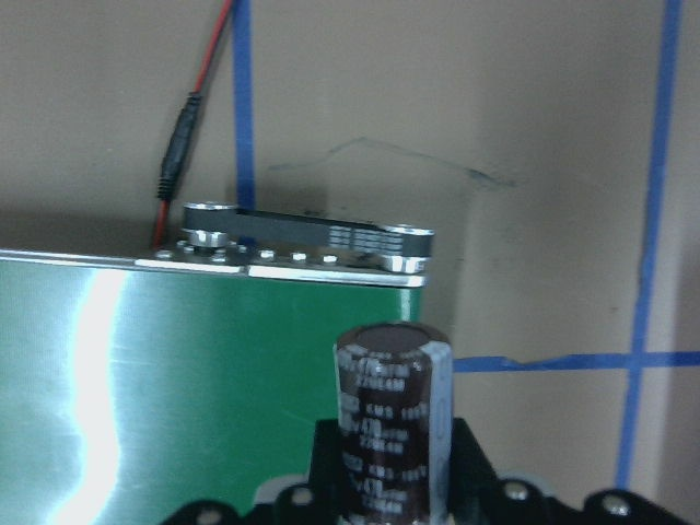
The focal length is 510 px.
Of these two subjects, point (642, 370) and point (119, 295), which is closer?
point (119, 295)

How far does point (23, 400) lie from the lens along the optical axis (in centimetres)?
22.4

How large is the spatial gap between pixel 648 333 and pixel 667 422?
6.3 cm

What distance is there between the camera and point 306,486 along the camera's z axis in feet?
0.378

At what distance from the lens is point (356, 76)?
0.272 meters

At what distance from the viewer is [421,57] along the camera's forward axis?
0.891ft

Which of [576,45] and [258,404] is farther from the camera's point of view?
[576,45]

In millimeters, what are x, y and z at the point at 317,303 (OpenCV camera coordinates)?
(-17, 19, 222)

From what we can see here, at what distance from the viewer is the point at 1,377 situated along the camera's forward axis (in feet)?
0.726

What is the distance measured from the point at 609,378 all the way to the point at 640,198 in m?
0.111

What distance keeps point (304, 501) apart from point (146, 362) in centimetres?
14.0

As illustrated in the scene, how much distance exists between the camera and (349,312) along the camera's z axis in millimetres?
223

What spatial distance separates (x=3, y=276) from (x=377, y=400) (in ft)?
0.597

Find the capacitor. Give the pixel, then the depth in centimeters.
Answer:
[388,410], 12.1 centimeters

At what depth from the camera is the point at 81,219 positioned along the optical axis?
27.8cm

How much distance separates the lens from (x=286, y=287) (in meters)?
0.219

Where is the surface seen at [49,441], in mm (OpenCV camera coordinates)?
(-139, 82, 227)

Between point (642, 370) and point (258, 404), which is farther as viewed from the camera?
point (642, 370)
